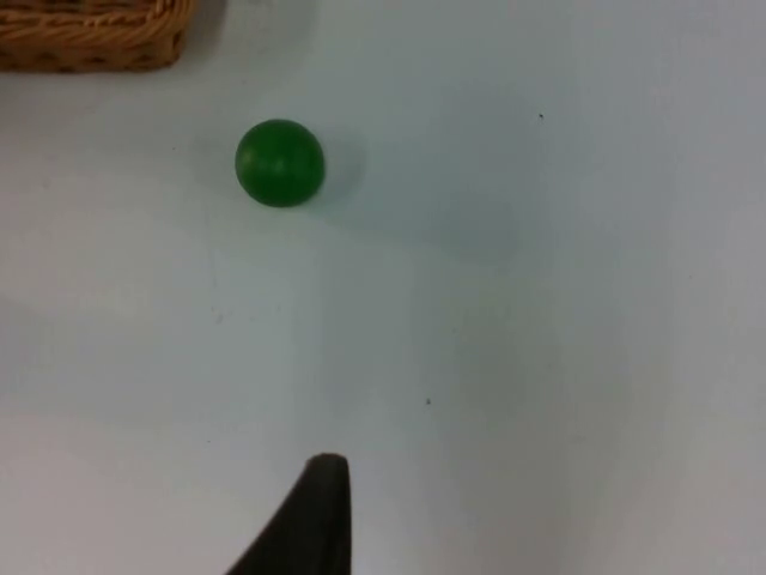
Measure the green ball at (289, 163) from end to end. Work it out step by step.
Physical size ≈ 4.5 cm
Edges: (235, 163), (324, 163)
Apparent size = 324 - 235 = 89 px
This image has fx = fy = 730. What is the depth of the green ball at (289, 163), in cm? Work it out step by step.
Distance from the camera = focal length * physical size / apparent size = 730 * 4.5 / 89 = 36.9 cm
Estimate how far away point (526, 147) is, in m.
0.399
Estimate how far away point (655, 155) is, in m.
0.397
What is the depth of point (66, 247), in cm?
38.5
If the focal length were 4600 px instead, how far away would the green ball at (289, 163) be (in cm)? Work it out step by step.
Distance from the camera = focal length * physical size / apparent size = 4600 * 4.5 / 89 = 232.6 cm
